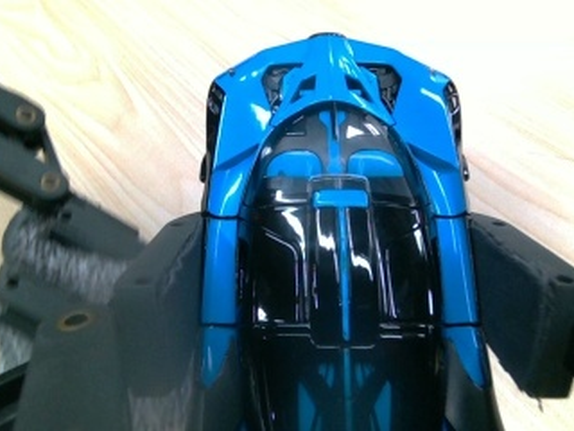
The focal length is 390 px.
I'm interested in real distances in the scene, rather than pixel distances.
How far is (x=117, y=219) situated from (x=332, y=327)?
0.278 feet

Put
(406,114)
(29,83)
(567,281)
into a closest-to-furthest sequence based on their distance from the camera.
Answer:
(567,281) → (406,114) → (29,83)

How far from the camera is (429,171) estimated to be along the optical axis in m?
0.084

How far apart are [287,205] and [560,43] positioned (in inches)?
9.95

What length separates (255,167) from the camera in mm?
85

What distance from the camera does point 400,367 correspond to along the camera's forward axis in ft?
0.251

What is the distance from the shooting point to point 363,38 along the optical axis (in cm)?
25.9

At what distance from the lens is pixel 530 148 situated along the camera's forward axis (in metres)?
0.202

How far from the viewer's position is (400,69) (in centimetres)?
9.3

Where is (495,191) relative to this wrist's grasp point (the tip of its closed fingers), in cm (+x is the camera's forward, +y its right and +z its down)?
(7.9, 9.3, -1.8)

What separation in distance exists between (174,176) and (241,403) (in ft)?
0.531

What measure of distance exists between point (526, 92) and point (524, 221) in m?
0.088

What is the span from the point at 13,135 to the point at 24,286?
0.048 metres

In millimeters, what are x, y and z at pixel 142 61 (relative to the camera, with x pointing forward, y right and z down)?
(272, -100, -107)

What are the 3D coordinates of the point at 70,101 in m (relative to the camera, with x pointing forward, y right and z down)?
(0.261, -0.143, -0.076)

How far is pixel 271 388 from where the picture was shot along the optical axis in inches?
3.07

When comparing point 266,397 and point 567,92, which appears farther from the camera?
point 567,92

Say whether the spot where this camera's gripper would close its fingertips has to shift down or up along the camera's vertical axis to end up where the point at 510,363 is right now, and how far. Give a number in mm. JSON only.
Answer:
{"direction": "down", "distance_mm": 21}

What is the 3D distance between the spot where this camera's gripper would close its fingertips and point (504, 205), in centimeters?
12.1

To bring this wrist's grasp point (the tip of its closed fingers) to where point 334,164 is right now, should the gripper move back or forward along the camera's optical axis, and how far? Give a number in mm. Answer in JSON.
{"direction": "back", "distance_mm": 28}

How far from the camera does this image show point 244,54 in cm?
26.4

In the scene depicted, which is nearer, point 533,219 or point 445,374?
point 445,374

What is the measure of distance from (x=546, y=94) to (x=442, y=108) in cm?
17.7

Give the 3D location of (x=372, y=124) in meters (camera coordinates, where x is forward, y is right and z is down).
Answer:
(0.088, 0.019, -0.021)

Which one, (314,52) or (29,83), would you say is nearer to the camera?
(314,52)

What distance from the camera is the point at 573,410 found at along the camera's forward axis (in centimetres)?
14.0

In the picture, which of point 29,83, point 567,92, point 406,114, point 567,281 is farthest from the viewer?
point 29,83
